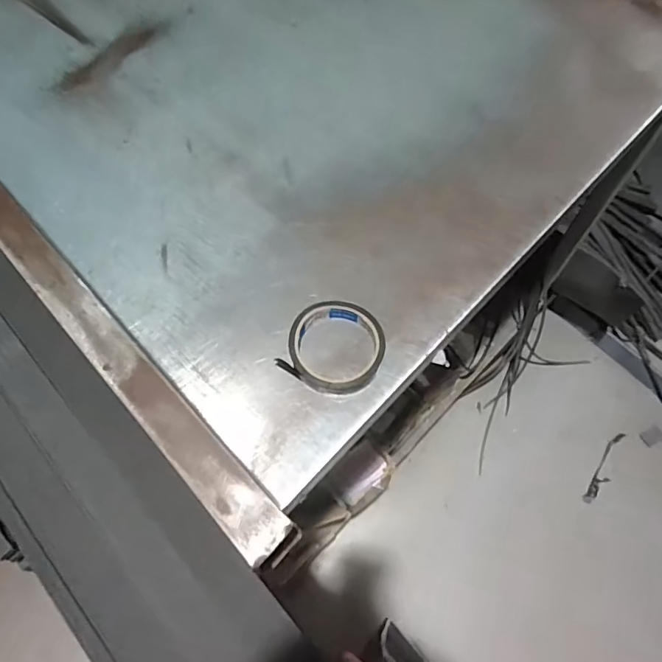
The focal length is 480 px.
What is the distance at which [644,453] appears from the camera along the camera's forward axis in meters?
1.204

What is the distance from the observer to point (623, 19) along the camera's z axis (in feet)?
2.230

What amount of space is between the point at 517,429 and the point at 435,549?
1.211 feet

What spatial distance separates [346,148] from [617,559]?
44.79 inches

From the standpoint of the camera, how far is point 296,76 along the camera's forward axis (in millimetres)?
660

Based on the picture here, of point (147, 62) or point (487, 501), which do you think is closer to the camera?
point (147, 62)

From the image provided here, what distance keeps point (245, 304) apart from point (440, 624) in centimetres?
99.3

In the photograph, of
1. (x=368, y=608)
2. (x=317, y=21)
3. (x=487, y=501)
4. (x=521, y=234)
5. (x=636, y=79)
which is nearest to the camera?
(x=521, y=234)

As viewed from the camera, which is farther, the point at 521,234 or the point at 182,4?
the point at 182,4

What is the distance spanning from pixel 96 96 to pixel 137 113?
74 mm

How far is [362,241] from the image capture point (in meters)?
0.537

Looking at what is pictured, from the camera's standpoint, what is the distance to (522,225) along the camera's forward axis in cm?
53.9

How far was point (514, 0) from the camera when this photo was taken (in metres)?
0.683

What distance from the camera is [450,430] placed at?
1.243 m

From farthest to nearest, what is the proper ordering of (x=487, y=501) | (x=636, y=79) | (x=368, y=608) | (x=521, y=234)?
(x=487, y=501)
(x=368, y=608)
(x=636, y=79)
(x=521, y=234)

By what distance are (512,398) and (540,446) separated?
0.448ft

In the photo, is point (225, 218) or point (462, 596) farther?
point (462, 596)

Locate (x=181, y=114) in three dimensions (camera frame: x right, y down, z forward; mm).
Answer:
(-196, -284, 634)

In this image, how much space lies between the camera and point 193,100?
0.644 meters

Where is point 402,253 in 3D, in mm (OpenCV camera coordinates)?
(79, -85, 528)

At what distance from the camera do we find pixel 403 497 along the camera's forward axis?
117.9 cm

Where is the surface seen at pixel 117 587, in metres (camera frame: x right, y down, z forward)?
(-0.146, 0.175, 0.330)

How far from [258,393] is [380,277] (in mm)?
177
